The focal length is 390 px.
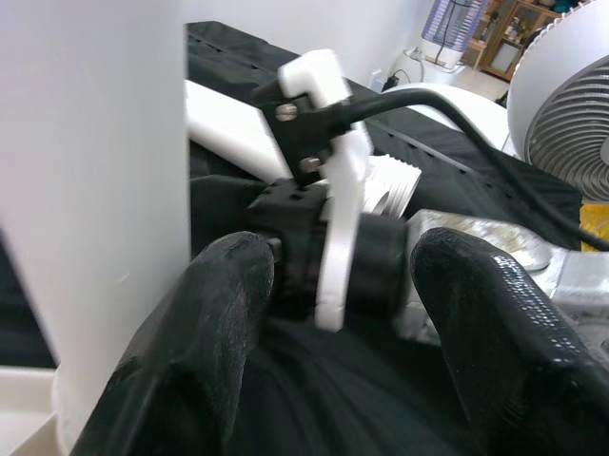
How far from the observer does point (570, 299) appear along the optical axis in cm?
14.0

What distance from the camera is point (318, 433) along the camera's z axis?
190 mm

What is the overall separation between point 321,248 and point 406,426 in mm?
117

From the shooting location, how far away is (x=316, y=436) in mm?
189

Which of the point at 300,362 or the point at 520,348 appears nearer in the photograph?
the point at 520,348

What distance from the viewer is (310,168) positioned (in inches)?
6.00

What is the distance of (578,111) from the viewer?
499 millimetres

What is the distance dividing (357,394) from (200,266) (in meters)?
0.17

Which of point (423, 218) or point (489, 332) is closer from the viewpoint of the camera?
point (489, 332)

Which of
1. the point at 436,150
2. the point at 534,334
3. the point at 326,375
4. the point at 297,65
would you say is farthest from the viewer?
the point at 436,150

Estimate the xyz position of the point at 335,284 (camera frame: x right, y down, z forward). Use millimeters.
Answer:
(10, 22, 151)

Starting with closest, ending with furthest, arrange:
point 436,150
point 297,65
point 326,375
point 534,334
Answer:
point 534,334 < point 297,65 < point 326,375 < point 436,150

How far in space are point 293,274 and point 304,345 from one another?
0.285 feet

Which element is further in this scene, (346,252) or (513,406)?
(346,252)

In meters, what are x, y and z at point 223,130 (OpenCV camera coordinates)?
(-0.063, -0.072, 0.283)

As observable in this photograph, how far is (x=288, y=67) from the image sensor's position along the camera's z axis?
0.445 feet

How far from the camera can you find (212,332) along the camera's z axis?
0.06 metres

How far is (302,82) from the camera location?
5.28 inches

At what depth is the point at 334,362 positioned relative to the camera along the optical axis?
8.77 inches

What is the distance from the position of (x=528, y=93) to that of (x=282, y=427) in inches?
20.48

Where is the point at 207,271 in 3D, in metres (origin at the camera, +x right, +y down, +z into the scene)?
(-0.019, 0.008, 0.073)
